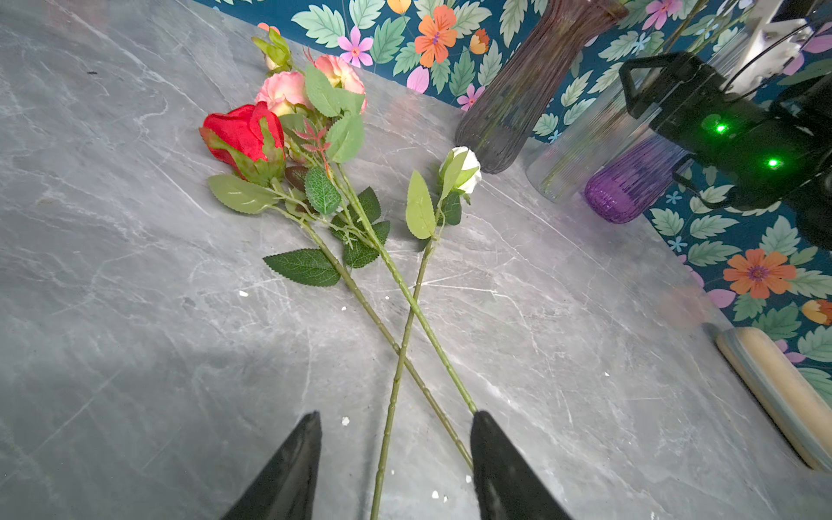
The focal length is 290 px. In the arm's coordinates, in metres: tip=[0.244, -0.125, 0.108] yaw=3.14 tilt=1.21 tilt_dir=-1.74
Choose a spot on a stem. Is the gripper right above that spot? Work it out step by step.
Stem: pixel (400, 365)
Spot straight below the gripper: (325, 474)
Error right in the image: about 0.040 m
Error up in the image: about 0.060 m
Image right, in the arm's axes = (cos(yaw), sin(yaw)) = (cos(3.14), sin(3.14)) = (-1.000, 0.002)
Image up, in the arm's axes = (-sin(yaw), cos(yaw)) = (-0.002, -1.000)
Move = error right * image right + error up * image up = 0.040 * (-1.000, 0.002) + 0.060 * (-0.002, -1.000) = (-0.040, -0.060) m
Goal = tip + move = (0.244, -0.125) + (-0.040, -0.060) = (0.204, -0.185) m
Distance to move = sqrt((-0.040)^2 + (-0.060)^2) = 0.072 m
Lined up (within 0.02 m)? 0.072 >= 0.02, so no
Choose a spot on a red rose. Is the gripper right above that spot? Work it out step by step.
Red rose: pixel (235, 127)
Spot straight below the gripper: (325, 474)
Error right in the image: about -0.111 m
Error up in the image: about 0.198 m
Image right, in the arm's axes = (cos(yaw), sin(yaw)) = (cos(3.14), sin(3.14)) = (-1.000, 0.002)
Image up, in the arm's axes = (-sin(yaw), cos(yaw)) = (-0.002, -1.000)
Move = error right * image right + error up * image up = -0.111 * (-1.000, 0.002) + 0.198 * (-0.002, -1.000) = (0.111, -0.198) m
Goal = tip + move = (0.244, -0.125) + (0.111, -0.198) = (0.355, -0.323) m
Distance to move = sqrt(0.111^2 + (-0.198)^2) = 0.227 m
Lined up (within 0.02 m)? 0.227 >= 0.02, so no
